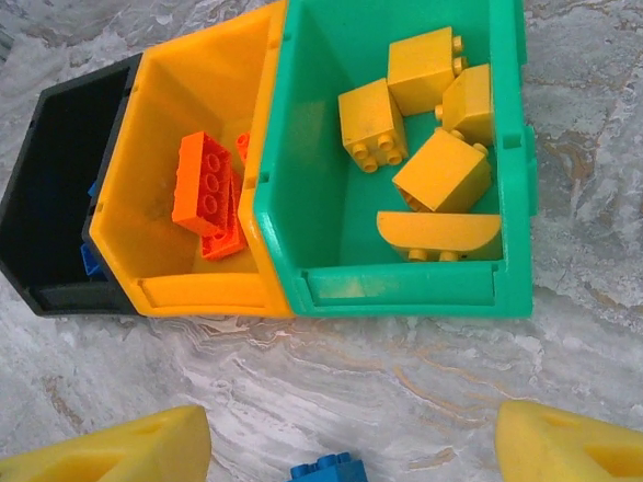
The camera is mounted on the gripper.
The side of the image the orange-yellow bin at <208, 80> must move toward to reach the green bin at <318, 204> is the right.
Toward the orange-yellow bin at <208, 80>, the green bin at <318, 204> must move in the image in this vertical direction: up.
